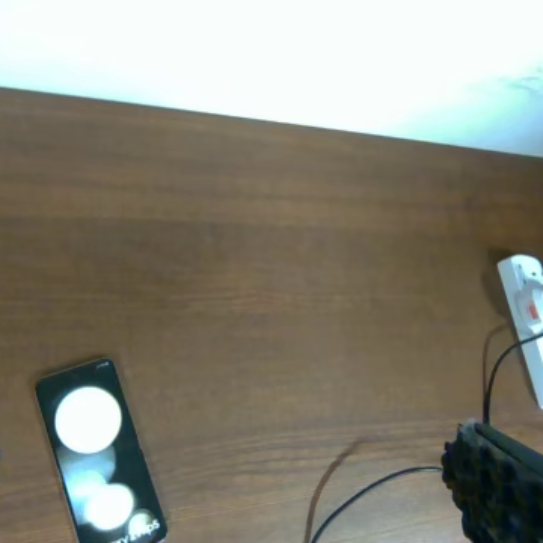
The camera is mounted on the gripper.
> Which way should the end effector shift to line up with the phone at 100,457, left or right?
Easy: left.
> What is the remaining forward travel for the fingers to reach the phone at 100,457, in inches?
About 9.4 in, forward only.
